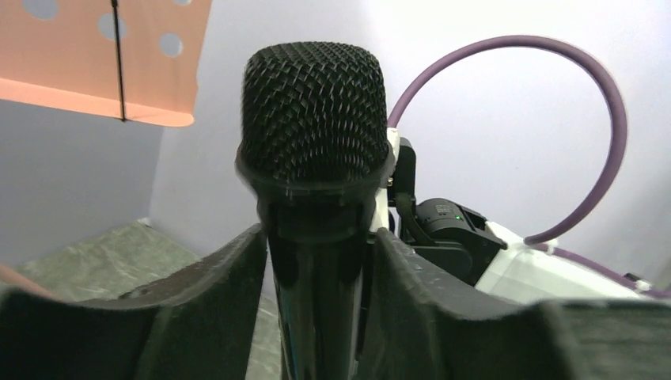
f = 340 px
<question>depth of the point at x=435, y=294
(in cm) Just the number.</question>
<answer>7.7</answer>
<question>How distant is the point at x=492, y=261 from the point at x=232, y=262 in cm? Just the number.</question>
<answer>26.0</answer>
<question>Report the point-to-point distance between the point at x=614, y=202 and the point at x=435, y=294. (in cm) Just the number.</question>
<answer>66.6</answer>
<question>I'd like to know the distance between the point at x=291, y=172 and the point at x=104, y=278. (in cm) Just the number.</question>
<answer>72.8</answer>
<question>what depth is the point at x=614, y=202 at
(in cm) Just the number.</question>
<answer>56.9</answer>
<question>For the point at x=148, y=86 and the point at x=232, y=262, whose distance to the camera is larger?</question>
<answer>point at x=148, y=86</answer>
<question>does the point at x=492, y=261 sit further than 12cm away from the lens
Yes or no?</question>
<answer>yes</answer>
